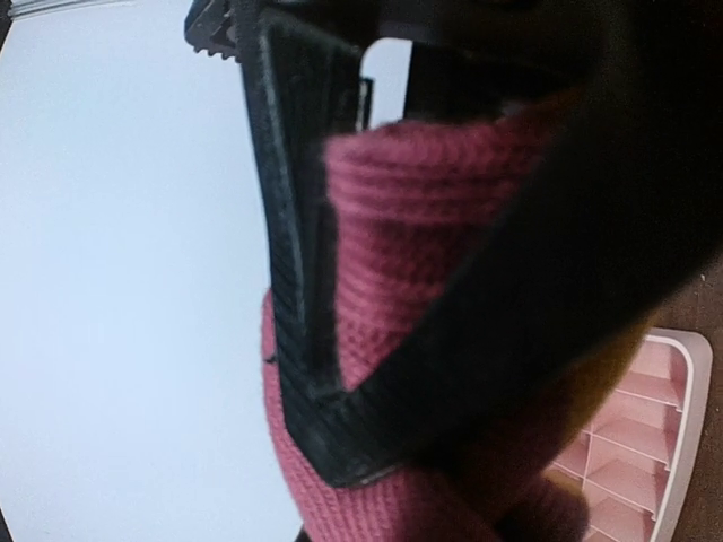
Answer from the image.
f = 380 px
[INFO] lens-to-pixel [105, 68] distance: 51 centimeters
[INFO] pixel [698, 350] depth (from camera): 25 centimeters
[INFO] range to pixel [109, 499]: 47 centimeters
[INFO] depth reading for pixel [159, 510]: 50 centimeters
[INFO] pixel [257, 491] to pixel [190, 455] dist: 13 centimeters
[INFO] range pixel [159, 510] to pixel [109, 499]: 9 centimeters
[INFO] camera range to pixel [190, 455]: 53 centimeters
